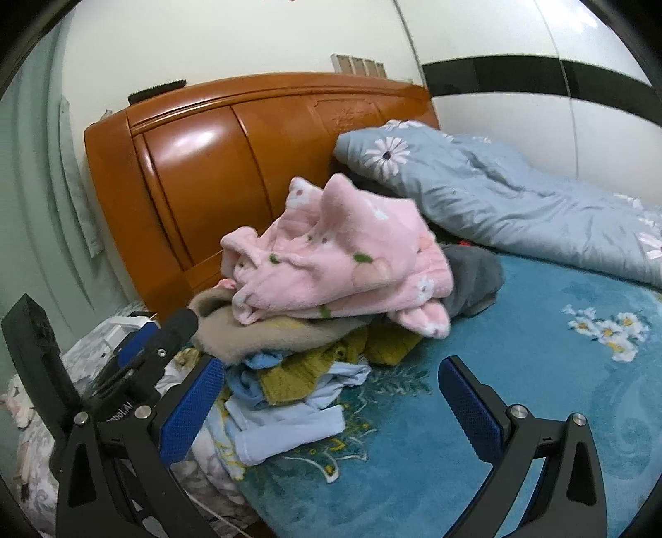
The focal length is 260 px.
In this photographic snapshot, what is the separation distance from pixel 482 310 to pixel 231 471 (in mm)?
457

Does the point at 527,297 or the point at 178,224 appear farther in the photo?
the point at 178,224

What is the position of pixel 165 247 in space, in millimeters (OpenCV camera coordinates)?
(-395, -89, 517)

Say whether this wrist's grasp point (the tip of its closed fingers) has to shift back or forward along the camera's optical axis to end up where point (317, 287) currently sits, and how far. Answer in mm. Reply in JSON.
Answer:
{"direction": "forward", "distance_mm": 125}

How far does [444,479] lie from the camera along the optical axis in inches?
7.32

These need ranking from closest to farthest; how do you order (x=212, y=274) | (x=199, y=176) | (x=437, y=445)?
1. (x=437, y=445)
2. (x=199, y=176)
3. (x=212, y=274)

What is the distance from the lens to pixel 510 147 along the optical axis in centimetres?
99.0

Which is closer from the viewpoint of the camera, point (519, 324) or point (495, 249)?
point (519, 324)

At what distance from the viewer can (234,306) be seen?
0.289 meters

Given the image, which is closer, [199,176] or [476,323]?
[476,323]

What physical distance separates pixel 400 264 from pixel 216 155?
55.6cm

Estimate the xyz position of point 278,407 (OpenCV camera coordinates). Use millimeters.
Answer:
(-61, 147, 275)

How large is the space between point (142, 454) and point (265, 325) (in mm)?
221

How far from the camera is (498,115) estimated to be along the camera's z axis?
1093 millimetres

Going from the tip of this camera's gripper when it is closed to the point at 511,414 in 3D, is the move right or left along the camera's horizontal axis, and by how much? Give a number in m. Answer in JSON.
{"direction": "right", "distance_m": 0.061}

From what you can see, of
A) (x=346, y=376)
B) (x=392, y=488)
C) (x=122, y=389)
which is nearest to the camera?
(x=122, y=389)

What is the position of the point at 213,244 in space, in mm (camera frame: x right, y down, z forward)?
(-296, -102, 597)

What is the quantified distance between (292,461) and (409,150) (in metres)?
0.782

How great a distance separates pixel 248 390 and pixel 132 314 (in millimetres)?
498

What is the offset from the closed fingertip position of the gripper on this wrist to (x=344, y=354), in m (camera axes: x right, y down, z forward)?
(0.020, 0.056, 0.199)

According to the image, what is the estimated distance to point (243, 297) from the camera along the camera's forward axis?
10.64 inches

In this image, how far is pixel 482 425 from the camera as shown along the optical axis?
6.7 centimetres

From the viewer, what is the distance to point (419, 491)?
18.3 centimetres

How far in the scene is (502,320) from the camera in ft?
1.168

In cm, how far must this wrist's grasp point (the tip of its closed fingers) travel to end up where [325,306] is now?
13.6

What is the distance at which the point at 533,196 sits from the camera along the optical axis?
58.3 cm

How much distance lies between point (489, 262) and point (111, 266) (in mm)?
946
